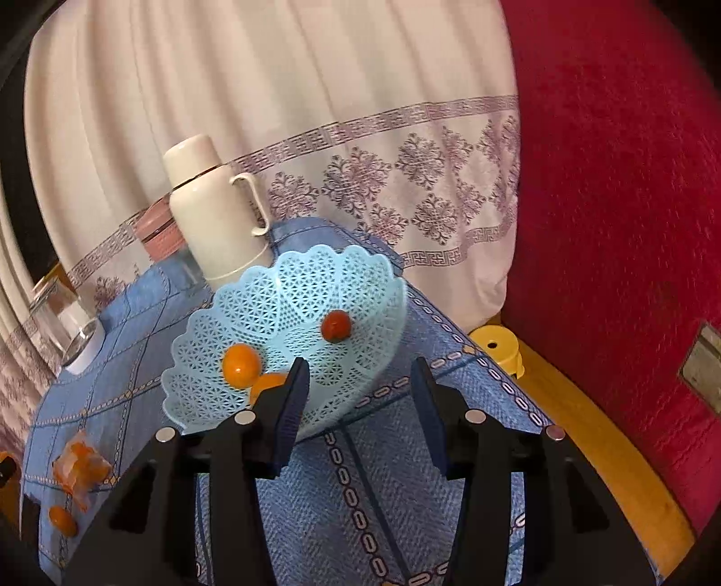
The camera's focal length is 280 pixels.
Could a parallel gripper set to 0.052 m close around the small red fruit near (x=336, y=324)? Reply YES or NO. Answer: YES
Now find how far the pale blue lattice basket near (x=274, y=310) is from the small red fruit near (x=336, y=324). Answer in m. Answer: ~0.090 m
